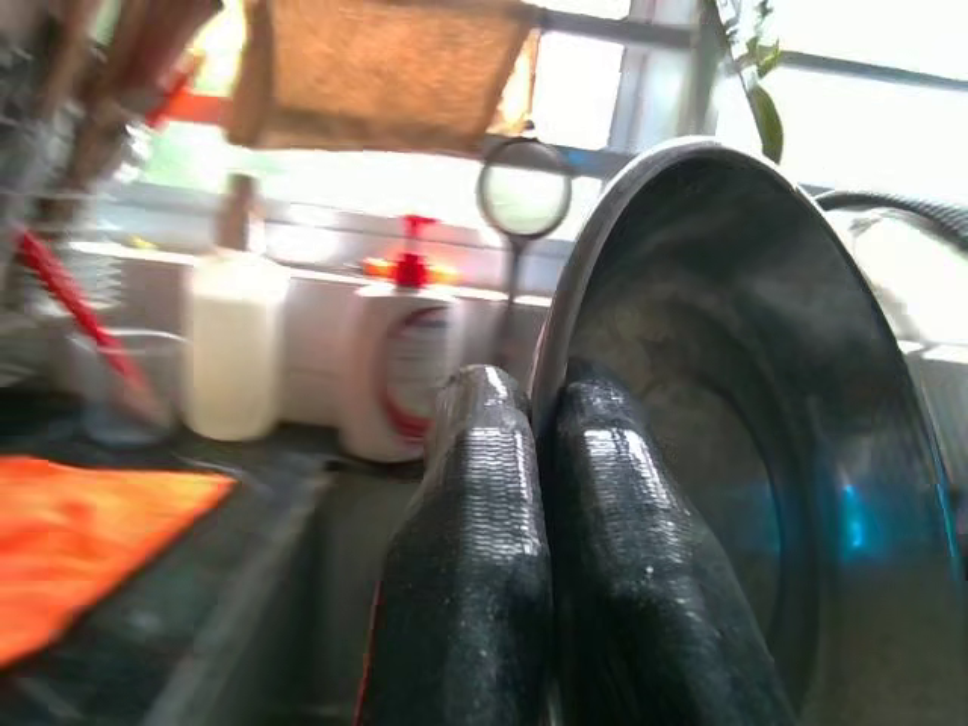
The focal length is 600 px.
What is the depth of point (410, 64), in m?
0.465
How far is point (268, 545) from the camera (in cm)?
34.1
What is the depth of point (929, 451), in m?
0.185
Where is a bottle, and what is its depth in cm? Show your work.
Pixel: (236, 288)
Edges: (226, 441), (244, 176)
Apparent size = √((244 - 226)² + (441 - 176)²) = 266 px
True size ≈ 20.0 cm
Distance = focal length × true size / apparent size = 600 × 20.0 / 266 = 45.1 cm
